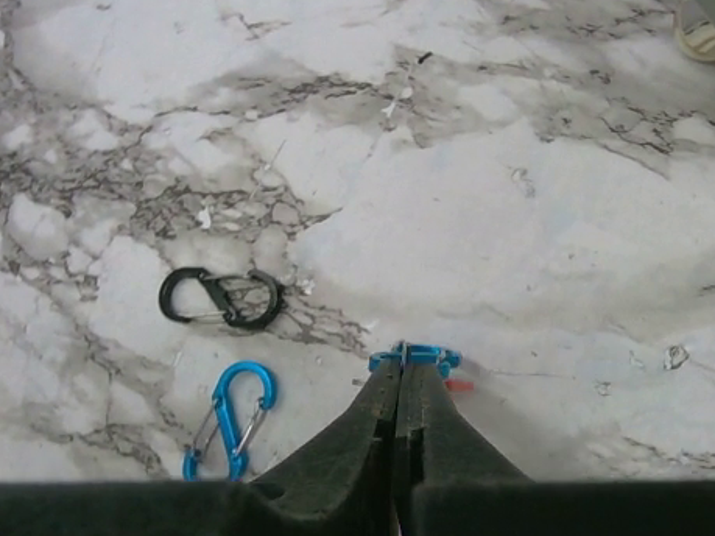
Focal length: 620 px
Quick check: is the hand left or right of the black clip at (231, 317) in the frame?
right

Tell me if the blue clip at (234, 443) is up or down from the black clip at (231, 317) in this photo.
down

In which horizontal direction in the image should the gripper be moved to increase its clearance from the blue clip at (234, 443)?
right

